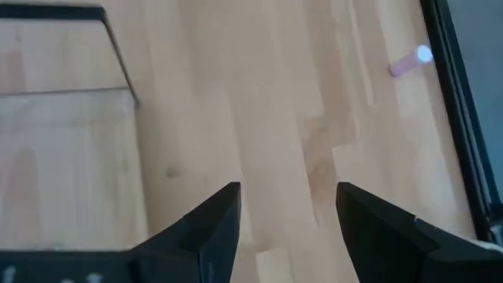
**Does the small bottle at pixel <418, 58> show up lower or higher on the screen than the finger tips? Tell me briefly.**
The small bottle at pixel <418, 58> is higher in the photo.

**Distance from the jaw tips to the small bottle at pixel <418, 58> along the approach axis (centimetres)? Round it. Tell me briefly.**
Looks like 33 centimeters.

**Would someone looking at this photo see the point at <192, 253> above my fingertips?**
No.

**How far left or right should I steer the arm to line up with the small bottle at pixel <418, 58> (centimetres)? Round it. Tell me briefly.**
Close to 22 centimeters right.

